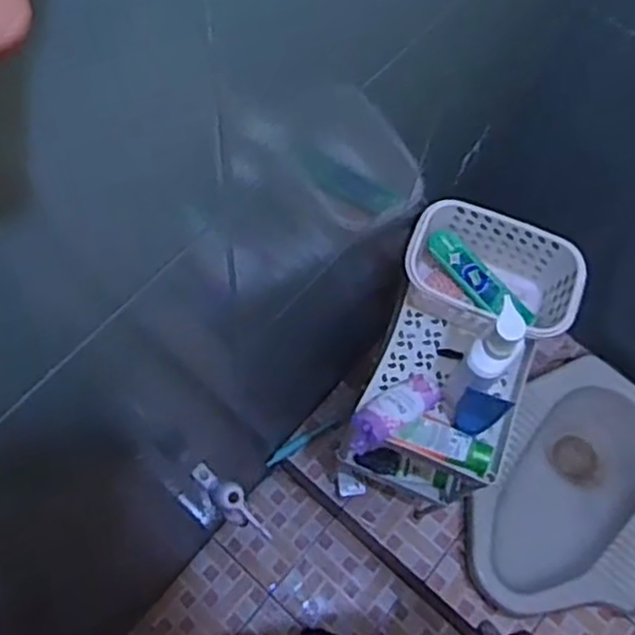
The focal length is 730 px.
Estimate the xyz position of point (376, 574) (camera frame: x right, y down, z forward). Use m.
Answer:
(0.123, 0.543, 1.593)

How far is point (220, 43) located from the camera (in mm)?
1012

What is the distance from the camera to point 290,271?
1145mm

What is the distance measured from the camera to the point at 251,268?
3.731 feet

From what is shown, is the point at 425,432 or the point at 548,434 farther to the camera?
the point at 548,434

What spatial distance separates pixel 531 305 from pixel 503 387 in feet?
0.440

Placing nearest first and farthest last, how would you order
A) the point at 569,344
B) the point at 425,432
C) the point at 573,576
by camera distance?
the point at 425,432, the point at 573,576, the point at 569,344

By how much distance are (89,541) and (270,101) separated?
99.6 cm

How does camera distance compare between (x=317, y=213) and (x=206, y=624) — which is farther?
(x=206, y=624)

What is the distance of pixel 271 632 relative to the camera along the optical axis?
1565 millimetres

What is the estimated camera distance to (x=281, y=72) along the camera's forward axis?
1.043m

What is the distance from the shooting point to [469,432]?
99.7cm

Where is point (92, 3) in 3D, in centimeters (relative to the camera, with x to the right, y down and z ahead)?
(-29.9, -41.8, 93.0)

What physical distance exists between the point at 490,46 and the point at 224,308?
589mm

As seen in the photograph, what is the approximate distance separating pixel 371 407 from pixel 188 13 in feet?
1.972

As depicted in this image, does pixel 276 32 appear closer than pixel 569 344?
Yes

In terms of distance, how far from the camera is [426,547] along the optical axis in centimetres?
148.7

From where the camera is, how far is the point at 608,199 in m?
1.550

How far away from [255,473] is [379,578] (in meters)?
0.344

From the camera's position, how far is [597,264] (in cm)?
166.8

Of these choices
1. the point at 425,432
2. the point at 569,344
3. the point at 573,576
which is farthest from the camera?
the point at 569,344

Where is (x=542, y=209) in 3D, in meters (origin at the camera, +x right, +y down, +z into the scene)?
(0.503, -0.243, 1.634)

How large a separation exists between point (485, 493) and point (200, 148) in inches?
34.96
